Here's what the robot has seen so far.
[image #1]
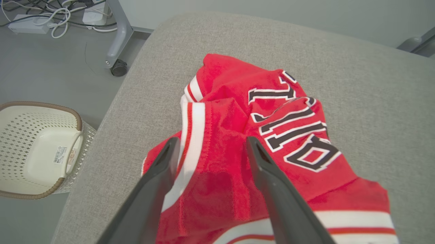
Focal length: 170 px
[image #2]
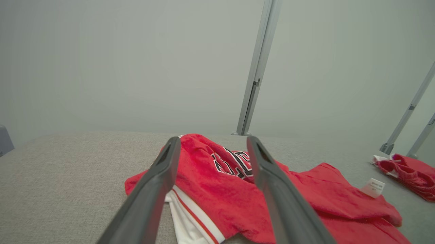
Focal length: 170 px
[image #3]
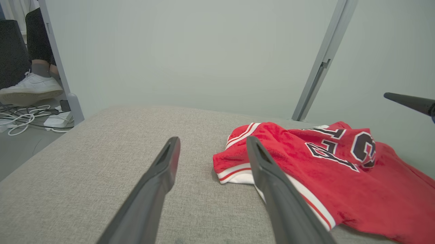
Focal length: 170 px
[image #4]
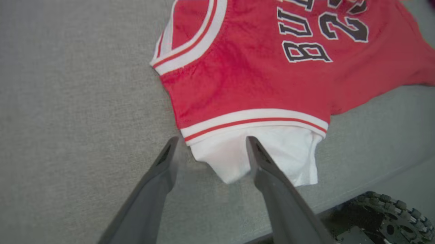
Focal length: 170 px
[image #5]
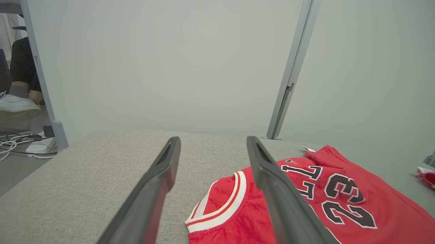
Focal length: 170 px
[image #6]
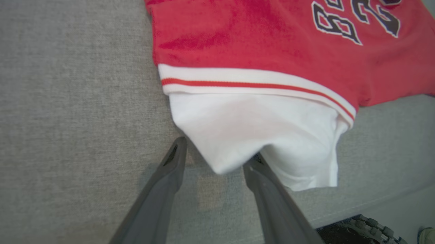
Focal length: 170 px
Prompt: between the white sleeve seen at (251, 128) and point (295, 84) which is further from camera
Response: point (295, 84)

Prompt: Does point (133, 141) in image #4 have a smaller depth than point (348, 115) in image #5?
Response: yes

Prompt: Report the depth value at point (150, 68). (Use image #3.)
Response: roughly 62.6 centimeters

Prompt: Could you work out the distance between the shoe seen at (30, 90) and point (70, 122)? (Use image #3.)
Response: roughly 28.0 centimeters

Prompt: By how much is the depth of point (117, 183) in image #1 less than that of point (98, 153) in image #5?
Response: 16.5 centimeters

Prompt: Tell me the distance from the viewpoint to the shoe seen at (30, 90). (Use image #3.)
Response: roughly 88.5 centimeters

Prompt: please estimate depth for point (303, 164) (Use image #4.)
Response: roughly 15.1 centimeters

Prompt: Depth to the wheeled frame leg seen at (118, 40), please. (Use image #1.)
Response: roughly 62.5 centimeters

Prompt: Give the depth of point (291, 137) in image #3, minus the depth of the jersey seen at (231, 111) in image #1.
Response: 9.2 centimeters

